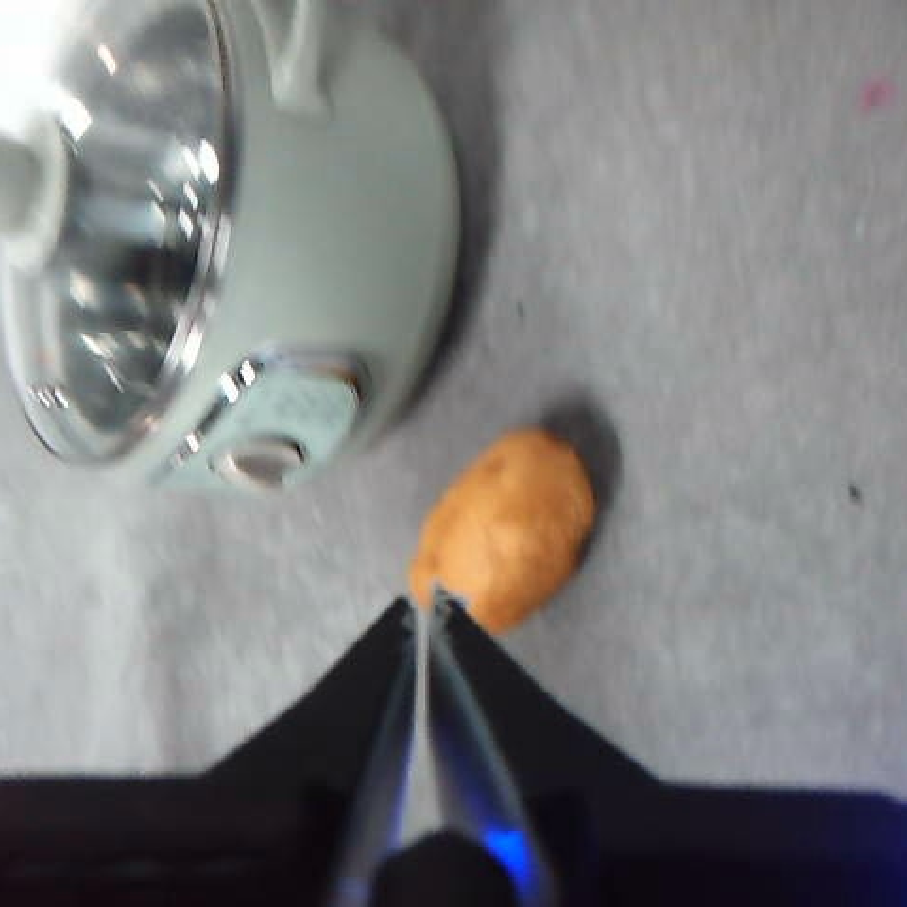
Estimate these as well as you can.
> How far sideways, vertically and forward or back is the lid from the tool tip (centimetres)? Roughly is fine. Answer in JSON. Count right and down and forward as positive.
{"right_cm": -15, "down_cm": -3, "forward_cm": 25}
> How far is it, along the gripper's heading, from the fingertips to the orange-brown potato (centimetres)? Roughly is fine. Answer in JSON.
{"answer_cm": 18}
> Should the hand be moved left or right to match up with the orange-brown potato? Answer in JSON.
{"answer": "right"}
